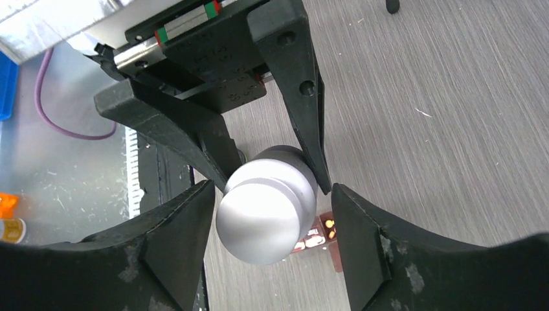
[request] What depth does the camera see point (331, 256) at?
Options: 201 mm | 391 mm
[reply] 391 mm
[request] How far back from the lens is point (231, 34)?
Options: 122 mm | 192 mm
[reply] 122 mm
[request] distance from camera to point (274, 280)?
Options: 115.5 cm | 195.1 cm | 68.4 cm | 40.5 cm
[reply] 40.5 cm
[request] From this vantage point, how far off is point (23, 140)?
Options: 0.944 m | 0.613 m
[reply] 0.613 m
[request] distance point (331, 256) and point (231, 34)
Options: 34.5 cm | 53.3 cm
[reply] 34.5 cm
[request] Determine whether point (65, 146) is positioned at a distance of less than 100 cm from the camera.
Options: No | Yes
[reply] Yes
